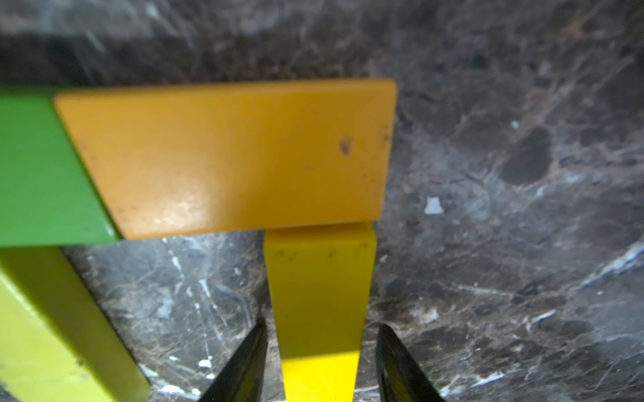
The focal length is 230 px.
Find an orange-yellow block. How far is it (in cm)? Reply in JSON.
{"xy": [229, 156], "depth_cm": 4.6}
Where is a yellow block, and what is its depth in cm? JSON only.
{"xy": [318, 260], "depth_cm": 6.2}
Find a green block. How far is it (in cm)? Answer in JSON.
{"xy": [52, 212], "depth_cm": 4.8}
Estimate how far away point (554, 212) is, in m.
0.080
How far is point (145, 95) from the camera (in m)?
0.040
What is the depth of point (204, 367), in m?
0.103
